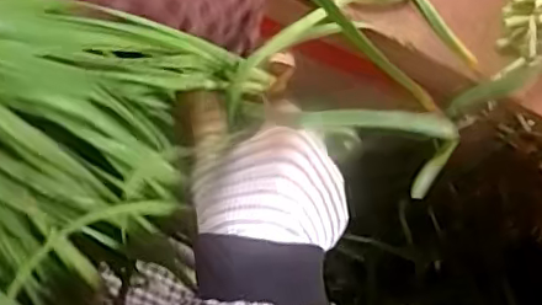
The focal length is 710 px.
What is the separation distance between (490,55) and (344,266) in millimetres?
350

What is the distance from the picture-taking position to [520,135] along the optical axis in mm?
884

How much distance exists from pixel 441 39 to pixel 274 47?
0.14 m

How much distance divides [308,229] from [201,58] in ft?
0.37

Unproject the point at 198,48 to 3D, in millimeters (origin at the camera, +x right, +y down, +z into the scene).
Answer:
(-40, -58, 395)

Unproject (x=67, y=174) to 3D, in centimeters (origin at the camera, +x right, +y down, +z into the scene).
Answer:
(-10.0, 1.1, 35.1)

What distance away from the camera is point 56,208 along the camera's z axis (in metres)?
0.36

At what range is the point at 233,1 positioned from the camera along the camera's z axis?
418mm

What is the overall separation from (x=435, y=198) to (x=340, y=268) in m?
0.13

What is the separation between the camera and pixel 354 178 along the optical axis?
31.10 inches

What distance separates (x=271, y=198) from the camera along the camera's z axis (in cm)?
37.2

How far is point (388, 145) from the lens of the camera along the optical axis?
792mm

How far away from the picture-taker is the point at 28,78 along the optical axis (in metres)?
0.32

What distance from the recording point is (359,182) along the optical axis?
79.1cm

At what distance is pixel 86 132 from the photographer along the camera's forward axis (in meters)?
0.35

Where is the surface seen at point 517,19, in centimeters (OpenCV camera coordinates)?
(17.2, -9.3, 49.0)
